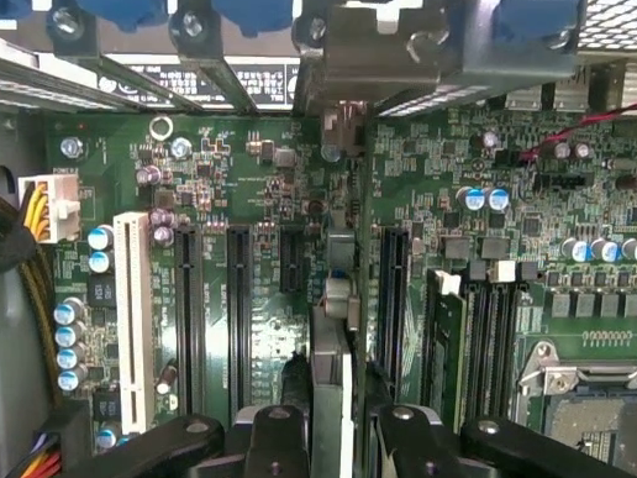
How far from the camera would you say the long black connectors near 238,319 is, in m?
0.199 meters
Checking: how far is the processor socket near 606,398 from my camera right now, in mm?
214 millimeters
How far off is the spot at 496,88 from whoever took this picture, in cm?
9.7 centimeters
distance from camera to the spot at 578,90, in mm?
177 millimeters
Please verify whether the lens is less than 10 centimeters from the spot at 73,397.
no
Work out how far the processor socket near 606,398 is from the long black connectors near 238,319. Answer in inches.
6.4 inches
